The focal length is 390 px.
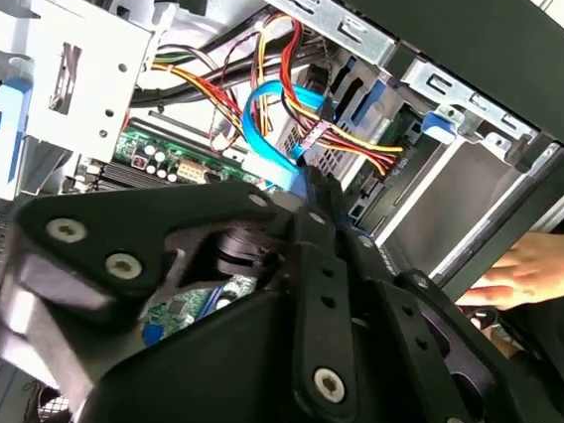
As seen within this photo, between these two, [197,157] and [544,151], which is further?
[197,157]

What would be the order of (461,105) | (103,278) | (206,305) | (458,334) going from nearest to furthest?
(103,278) < (458,334) < (461,105) < (206,305)

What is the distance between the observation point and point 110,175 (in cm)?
33.0

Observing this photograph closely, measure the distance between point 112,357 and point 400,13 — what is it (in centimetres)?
14.8

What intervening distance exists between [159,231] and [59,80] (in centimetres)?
10.9

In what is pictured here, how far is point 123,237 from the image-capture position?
0.077m

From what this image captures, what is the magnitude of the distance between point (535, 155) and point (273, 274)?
163mm

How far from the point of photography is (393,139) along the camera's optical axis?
0.206m

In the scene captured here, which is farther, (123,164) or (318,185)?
(123,164)

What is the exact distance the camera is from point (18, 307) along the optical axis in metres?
0.070

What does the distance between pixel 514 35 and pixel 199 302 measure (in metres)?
0.380

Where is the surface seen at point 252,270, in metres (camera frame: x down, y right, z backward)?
(0.017, -0.008, -0.114)

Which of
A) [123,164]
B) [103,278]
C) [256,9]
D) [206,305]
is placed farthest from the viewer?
[206,305]

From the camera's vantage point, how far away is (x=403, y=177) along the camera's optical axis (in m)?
0.212

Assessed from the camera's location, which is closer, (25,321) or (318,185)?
(25,321)

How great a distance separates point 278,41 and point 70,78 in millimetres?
133

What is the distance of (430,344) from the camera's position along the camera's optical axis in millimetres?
85

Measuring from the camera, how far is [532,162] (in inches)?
7.86

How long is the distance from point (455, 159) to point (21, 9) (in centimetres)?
26.3

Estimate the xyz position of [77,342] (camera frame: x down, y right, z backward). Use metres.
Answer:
(0.022, -0.034, -0.065)

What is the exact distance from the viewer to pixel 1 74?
0.486 feet

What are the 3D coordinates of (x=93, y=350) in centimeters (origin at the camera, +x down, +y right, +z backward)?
(2.3, -3.1, -6.5)

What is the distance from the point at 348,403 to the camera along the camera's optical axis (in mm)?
62
